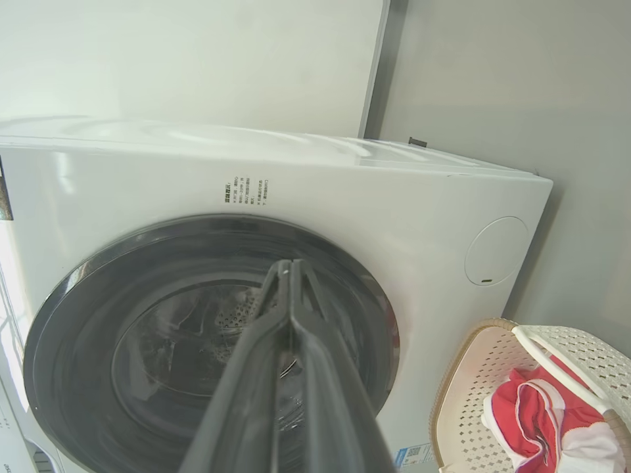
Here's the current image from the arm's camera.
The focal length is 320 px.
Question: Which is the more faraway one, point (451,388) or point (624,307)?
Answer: Point (451,388)

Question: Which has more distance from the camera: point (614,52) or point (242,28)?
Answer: Point (242,28)

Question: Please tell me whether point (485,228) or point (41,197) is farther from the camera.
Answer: Point (485,228)

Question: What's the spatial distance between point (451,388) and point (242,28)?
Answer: Approx. 91.9 cm

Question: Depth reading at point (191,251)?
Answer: Approx. 37.1 cm

